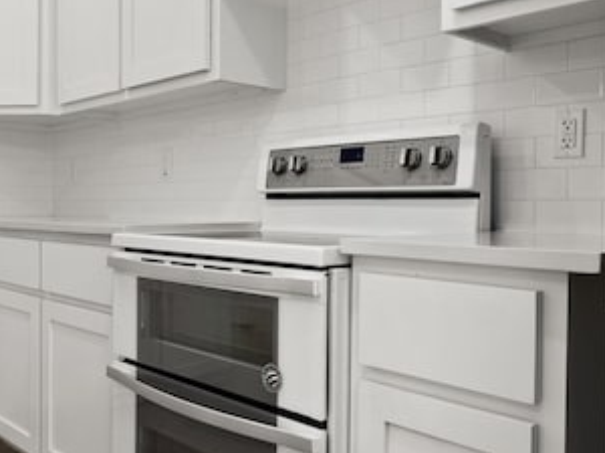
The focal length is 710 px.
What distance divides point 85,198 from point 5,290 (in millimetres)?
842

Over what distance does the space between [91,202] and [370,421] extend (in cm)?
241

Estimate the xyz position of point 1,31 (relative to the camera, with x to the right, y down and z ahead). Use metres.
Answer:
(-1.37, -0.89, 3.08)

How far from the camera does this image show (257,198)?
256cm

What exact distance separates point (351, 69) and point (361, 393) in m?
1.20

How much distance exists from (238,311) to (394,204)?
61cm

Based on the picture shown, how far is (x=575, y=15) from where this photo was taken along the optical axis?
162cm

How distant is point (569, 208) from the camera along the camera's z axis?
178cm

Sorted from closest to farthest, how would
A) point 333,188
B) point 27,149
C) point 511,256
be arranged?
point 511,256
point 333,188
point 27,149

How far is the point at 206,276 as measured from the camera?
1.61 m

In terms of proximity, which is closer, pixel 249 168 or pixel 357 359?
pixel 357 359

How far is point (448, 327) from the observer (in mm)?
1246

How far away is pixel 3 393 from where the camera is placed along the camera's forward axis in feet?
9.01

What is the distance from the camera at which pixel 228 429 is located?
62.0 inches

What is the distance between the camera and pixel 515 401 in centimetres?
117

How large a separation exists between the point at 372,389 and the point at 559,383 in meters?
0.37

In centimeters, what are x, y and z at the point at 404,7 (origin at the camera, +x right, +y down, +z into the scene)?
(29, -65, 213)

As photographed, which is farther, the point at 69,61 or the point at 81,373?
the point at 69,61

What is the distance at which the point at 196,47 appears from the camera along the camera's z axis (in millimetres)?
2309

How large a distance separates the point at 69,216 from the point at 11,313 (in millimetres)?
962

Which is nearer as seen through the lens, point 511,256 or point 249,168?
point 511,256

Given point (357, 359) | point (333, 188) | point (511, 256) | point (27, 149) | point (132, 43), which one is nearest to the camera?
point (511, 256)

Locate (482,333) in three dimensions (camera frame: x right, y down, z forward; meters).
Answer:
(0.29, 0.17, 1.20)
